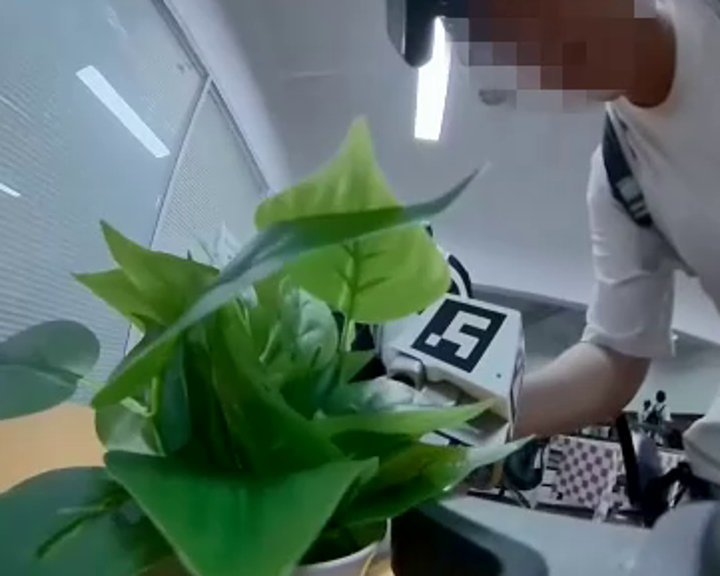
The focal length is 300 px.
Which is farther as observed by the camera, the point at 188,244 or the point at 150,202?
the point at 188,244

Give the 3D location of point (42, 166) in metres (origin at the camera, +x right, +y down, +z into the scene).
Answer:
(-0.849, -0.421, 0.548)

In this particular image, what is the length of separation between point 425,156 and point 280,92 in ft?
4.558

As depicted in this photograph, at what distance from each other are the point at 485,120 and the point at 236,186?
196.8 cm

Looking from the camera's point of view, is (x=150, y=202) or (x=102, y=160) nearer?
(x=102, y=160)

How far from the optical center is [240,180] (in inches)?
75.41

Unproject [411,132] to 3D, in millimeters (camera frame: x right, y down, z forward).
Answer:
(499, -1352, 2699)

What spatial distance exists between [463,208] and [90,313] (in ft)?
10.089

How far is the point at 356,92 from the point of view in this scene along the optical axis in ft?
8.120

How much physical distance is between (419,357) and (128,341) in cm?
119.8

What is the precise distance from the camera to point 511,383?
0.178 metres

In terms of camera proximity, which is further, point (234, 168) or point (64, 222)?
point (234, 168)

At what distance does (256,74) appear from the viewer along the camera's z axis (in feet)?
6.792

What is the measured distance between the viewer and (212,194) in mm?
1563

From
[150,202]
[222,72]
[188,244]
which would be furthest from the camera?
[222,72]

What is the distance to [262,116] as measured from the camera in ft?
7.325

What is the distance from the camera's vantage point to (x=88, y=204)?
732 mm

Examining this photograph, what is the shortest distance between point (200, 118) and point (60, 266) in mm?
1123

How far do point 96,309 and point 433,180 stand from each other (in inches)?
115.82

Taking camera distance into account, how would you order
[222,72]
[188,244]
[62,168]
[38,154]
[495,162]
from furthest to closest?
[495,162], [222,72], [188,244], [62,168], [38,154]

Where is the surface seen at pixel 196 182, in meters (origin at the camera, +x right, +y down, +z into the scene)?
(-0.793, -0.582, 1.390)

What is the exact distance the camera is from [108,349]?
0.827 metres

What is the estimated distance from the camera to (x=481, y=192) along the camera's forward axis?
287.8cm
